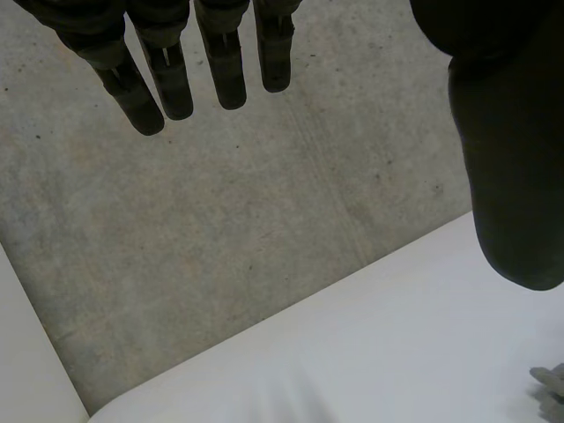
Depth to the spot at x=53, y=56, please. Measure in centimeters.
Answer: 60.0
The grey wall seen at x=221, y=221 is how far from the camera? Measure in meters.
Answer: 0.643
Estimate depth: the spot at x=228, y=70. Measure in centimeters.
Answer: 14.9
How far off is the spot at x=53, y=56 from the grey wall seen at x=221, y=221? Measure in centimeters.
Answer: 41.1
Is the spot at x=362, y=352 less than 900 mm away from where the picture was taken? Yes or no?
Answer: yes
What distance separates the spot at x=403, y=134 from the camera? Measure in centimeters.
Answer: 71.2
